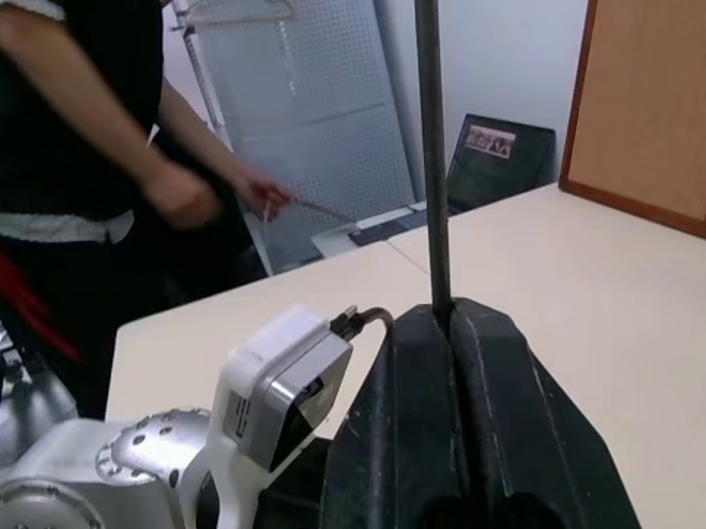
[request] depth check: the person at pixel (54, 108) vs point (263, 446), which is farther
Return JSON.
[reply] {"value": "person at pixel (54, 108)"}
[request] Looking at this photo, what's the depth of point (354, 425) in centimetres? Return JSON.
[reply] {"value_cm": 6.9}
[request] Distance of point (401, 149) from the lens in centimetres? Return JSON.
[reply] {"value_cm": 144.1}
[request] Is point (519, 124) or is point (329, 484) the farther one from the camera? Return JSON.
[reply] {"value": "point (519, 124)"}
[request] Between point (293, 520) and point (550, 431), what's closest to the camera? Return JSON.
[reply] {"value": "point (550, 431)"}
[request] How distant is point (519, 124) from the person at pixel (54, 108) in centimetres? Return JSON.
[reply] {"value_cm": 71.5}
